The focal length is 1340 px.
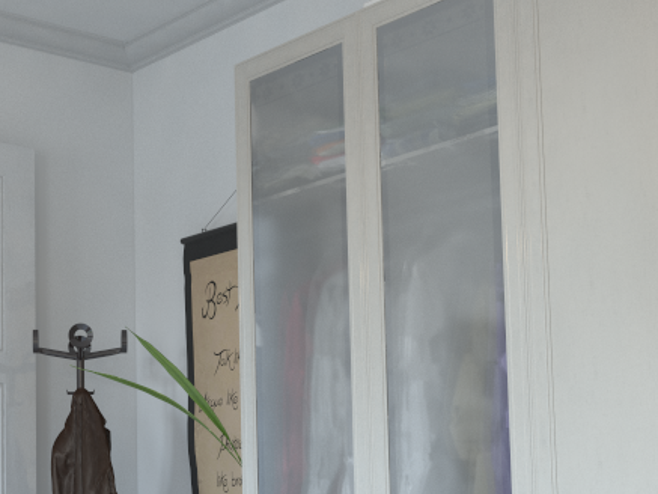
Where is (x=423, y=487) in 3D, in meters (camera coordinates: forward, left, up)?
(5.11, -0.37, -0.93)

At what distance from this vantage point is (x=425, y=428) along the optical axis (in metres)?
5.19

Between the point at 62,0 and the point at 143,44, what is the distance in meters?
0.43

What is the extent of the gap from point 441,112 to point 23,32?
173 centimetres

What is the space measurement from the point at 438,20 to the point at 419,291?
1248mm

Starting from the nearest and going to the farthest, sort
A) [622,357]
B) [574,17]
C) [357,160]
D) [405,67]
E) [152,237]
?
[622,357] < [574,17] < [357,160] < [152,237] < [405,67]

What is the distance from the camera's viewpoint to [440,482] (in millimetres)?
5097

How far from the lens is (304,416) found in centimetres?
582

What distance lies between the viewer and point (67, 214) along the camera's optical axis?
199 inches

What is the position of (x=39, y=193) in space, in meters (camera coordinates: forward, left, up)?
(4.99, 1.06, 0.19)

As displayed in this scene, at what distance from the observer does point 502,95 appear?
9.29ft

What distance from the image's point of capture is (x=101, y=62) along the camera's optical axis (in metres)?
5.25

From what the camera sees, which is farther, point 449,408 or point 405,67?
point 405,67

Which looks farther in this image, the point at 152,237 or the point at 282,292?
the point at 282,292

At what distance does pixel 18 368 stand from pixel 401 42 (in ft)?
7.96

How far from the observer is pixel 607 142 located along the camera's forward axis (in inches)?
103

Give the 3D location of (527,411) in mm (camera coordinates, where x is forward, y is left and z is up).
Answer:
(2673, -402, -332)

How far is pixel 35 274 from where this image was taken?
482 cm

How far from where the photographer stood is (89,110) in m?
5.19

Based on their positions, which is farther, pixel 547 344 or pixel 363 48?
pixel 363 48

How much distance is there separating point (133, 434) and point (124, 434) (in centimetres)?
4

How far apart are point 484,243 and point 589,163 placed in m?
2.72

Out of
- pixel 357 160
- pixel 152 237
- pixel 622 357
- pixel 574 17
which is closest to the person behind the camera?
pixel 622 357
